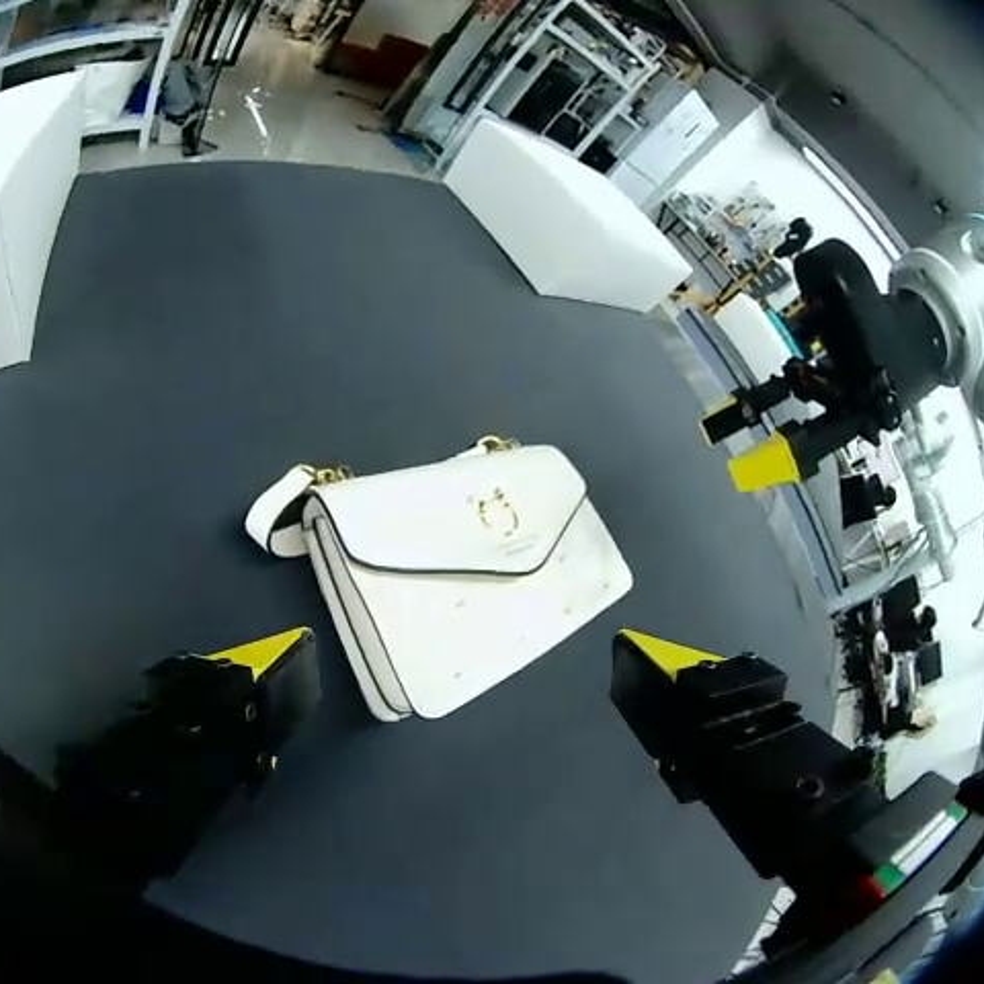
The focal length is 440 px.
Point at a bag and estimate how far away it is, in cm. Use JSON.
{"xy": [458, 570], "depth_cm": 23.2}
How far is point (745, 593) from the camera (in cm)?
52.3
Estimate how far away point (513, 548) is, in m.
0.26
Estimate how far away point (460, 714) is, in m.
0.26
